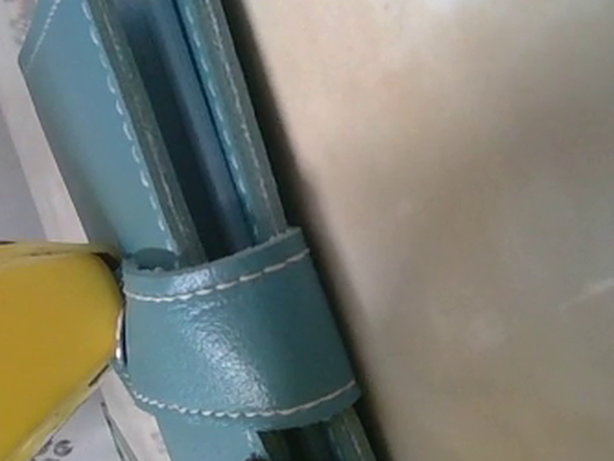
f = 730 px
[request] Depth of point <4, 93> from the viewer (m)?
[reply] 0.417
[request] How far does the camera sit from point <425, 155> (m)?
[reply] 0.061
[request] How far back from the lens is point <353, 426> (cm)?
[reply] 8.8
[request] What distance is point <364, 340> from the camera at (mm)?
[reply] 84
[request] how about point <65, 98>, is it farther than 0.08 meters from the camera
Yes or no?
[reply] Yes.
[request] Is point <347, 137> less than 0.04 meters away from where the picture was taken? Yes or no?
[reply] No.
